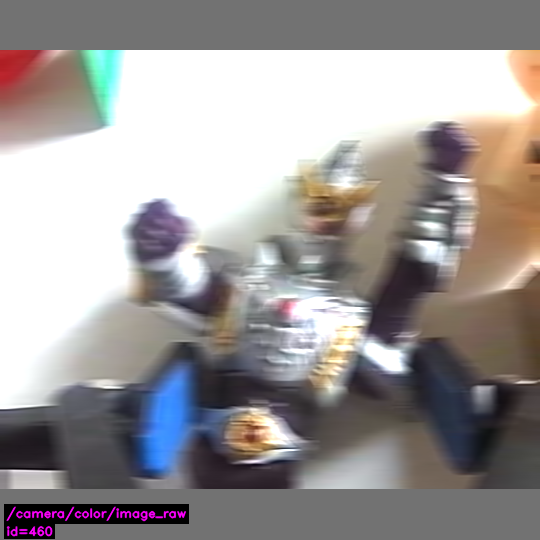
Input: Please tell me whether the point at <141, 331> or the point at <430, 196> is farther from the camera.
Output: My answer is the point at <141, 331>.
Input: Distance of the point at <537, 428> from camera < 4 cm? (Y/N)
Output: N
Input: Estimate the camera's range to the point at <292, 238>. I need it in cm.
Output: I'd estimate 13.8 cm.
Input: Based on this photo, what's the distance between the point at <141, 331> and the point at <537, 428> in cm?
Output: roughly 11.9 cm
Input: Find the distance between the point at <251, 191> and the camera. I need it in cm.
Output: The camera is 18.7 cm from the point at <251, 191>.
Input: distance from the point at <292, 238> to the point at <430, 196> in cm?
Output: They're about 3.2 cm apart.
